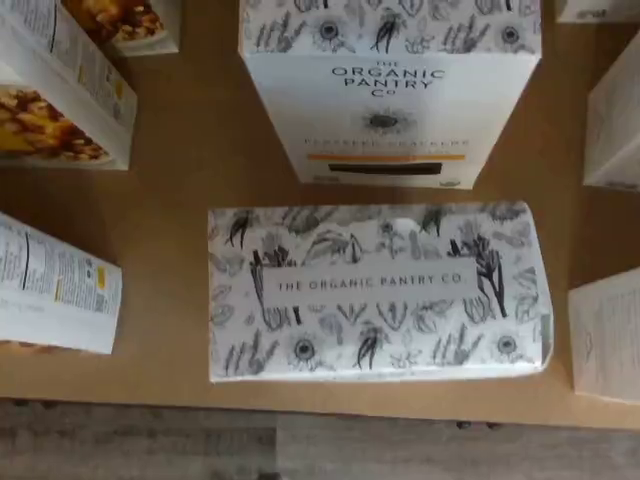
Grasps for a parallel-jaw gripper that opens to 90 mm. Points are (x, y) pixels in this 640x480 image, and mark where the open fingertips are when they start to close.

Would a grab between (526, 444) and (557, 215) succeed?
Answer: No

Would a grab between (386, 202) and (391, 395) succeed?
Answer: Yes

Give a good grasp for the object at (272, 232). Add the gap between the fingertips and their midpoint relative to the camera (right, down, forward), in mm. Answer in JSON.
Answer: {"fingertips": [[371, 192], [378, 403]], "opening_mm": 85, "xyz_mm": [18, 17, 242]}

